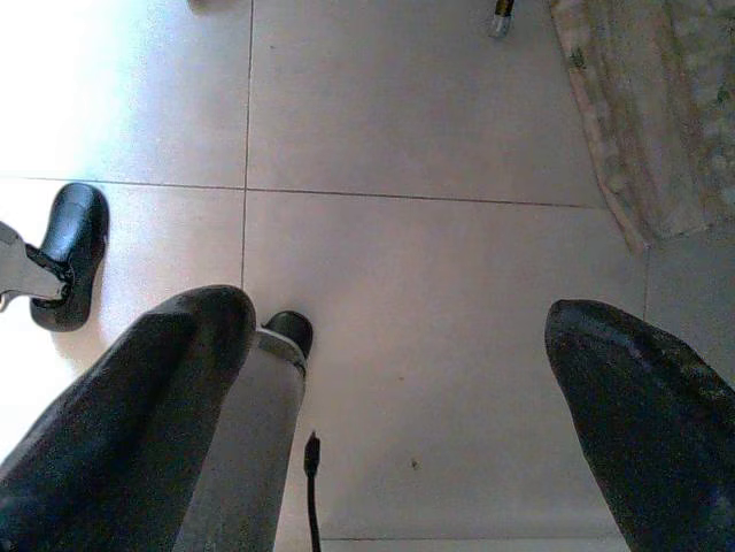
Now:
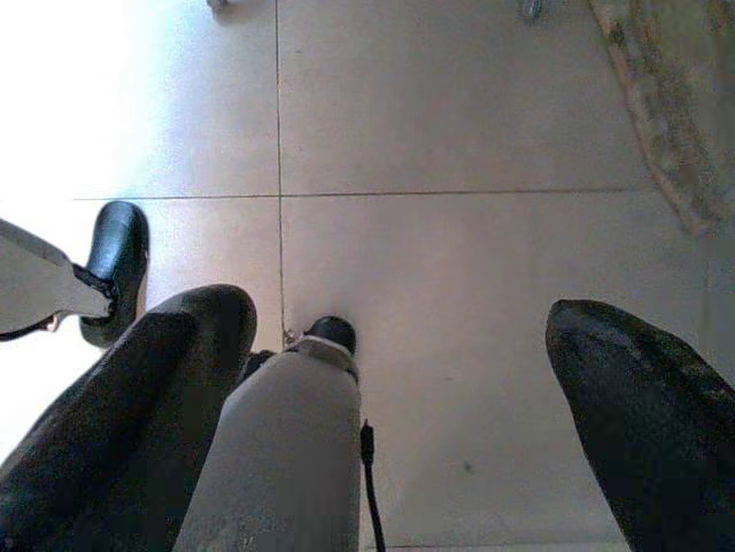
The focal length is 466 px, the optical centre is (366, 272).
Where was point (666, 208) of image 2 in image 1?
[614, 225]
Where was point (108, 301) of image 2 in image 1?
[62, 284]
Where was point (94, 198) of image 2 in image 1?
[53, 178]
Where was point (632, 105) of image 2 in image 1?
[587, 126]
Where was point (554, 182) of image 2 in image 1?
[511, 193]
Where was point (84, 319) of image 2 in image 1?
[35, 300]
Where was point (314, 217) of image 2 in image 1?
[278, 213]
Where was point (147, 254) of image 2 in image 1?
[106, 239]
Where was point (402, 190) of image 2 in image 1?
[366, 191]
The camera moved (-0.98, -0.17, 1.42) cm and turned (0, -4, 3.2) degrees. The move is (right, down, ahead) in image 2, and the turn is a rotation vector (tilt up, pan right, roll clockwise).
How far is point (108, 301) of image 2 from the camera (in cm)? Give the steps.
Match in image 1: (62, 284)
Lens distortion: small
With the camera's turn undone = (62, 284) rotated by (0, 4, -3.2) degrees = (107, 299)
Shift in y = 299 - 301 = -2 px, too small to triangulate
Depth ≈ 59.3 cm
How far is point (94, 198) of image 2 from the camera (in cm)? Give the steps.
Match in image 1: (53, 178)
Lens distortion: small
With the camera's turn undone = (53, 178) rotated by (0, 4, -3.2) degrees = (94, 198)
Shift in x = 94 - 94 = 0 px, too small to triangulate
Depth ≈ 62.6 cm
